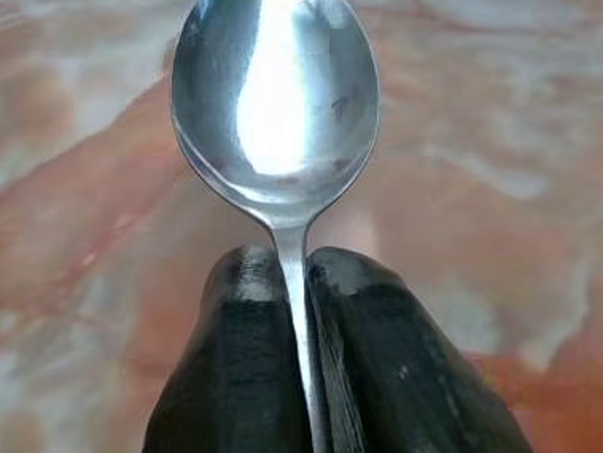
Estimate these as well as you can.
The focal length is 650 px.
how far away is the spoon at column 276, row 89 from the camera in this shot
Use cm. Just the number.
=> 12.7
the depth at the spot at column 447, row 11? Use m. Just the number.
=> 0.234
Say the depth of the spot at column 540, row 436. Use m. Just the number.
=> 0.122
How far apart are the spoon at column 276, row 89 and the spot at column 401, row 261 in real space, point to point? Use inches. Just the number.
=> 1.9
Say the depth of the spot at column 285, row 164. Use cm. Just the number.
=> 12.7
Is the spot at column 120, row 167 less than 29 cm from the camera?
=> yes
